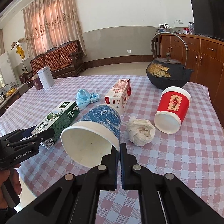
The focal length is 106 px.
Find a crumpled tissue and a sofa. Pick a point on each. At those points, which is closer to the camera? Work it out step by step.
Crumpled tissue: pixel (141, 132), depth ≈ 17.3 cm
Sofa: pixel (59, 57), depth ≈ 197.4 cm
Depths: 17.3 < 197.4
Closer: crumpled tissue
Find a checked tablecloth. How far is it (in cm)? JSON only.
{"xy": [176, 164], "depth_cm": 14.1}
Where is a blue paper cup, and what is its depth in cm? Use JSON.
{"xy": [97, 131], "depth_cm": 10.1}
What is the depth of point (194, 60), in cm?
89.8
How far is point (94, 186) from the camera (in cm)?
5.7
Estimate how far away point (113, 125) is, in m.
0.126
